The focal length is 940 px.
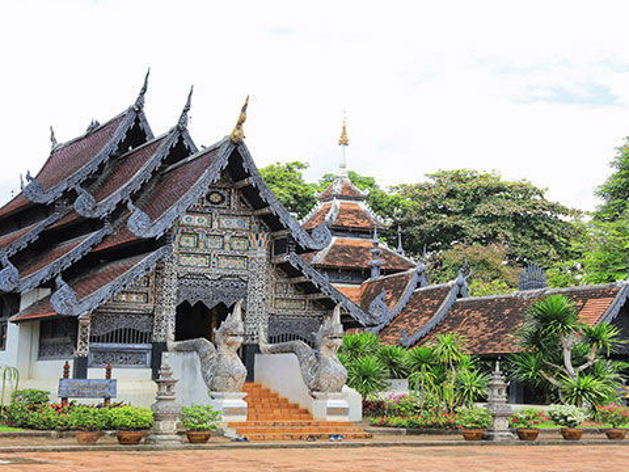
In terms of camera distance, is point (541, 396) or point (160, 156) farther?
point (541, 396)

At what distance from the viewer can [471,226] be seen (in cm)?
4667

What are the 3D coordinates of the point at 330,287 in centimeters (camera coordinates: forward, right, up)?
(2141, 37, -118)

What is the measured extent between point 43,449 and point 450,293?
1729cm

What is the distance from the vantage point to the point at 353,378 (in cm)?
2244

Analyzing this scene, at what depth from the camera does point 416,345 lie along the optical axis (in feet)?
90.9

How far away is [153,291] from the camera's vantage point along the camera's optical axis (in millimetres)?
19810

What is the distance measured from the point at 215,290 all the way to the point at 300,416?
340 cm

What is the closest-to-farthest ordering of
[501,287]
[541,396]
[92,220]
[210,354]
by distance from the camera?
[210,354], [92,220], [541,396], [501,287]

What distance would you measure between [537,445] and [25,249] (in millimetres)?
12724

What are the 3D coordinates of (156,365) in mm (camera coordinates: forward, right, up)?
(19342, -3243, -2650)

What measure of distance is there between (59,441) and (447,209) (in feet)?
116

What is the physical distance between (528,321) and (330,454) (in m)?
9.49

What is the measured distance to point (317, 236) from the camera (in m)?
21.3

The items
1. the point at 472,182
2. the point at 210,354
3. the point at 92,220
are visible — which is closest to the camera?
the point at 210,354

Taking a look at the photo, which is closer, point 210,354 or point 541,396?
point 210,354

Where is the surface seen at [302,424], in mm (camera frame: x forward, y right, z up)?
(18233, -241, -3637)

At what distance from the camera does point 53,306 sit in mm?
17629

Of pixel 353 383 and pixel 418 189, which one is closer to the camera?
pixel 353 383

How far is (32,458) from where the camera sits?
1299 cm

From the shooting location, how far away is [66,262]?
775 inches

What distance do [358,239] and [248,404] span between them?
2097 centimetres

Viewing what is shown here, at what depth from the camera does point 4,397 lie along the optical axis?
19.8m
